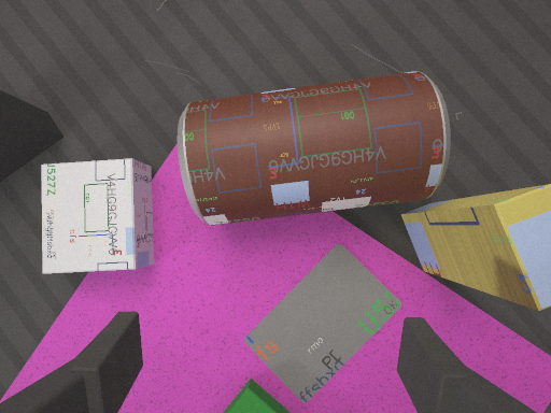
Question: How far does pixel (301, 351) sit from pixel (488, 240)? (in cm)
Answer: About 12.7 cm.

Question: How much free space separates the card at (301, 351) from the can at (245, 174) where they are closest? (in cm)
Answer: About 2.9 cm.

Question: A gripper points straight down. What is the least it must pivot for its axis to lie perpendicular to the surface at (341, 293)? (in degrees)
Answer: About 0°.

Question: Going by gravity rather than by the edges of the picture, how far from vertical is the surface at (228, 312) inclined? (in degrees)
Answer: About 90°.

